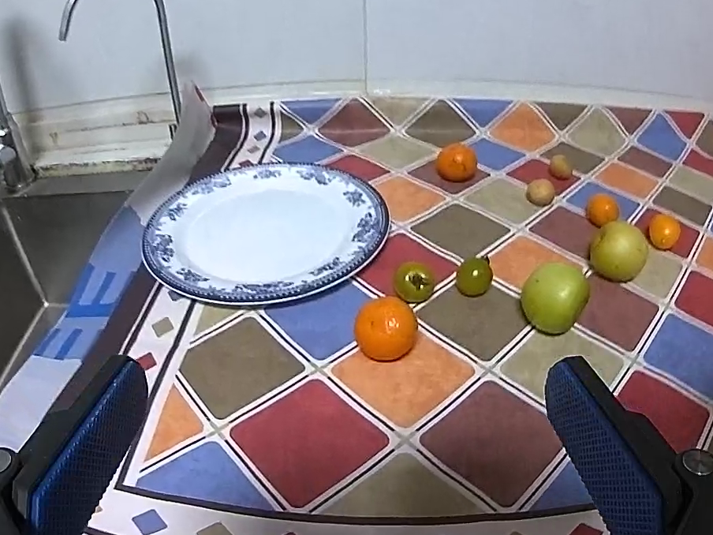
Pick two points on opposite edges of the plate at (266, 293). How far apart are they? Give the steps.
Physical size ≈ 21.9 cm
Edge pixels: (145, 266), (384, 202)
Size in pixels = √((384 - 145)² + (266 - 202)²) = 247 px
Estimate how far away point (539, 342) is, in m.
0.31
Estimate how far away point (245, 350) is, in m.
0.32
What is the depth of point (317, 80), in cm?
60.9
